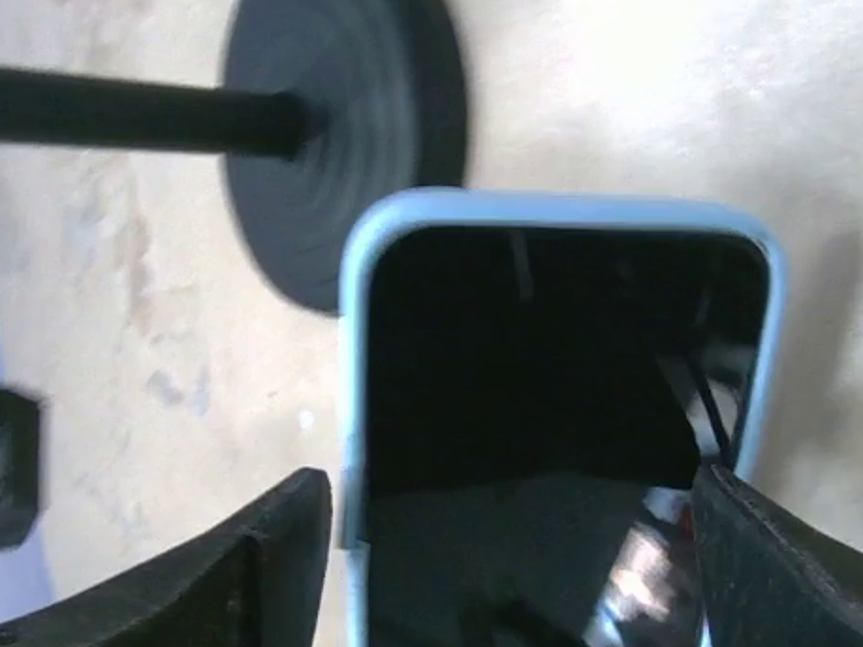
1. Exercise: find the lateral displacement from the fingertips to the phone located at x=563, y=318. Measure in centimetres.
About 0.9 centimeters right, I think.
2. How far forward of the tool tip is the phone, along the tool axis, in centimetres?
1.5 centimeters or so.
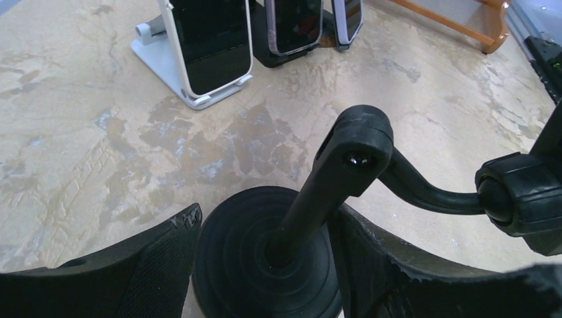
3. Exercise: find the lateral displacement from the fingertips to the white stand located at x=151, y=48. Measure in centimetres.
About 12.7 centimeters left, I think.
4. How far forward of the tool tip is the white stand, along the tool axis, in centimetres?
19.6 centimeters or so.
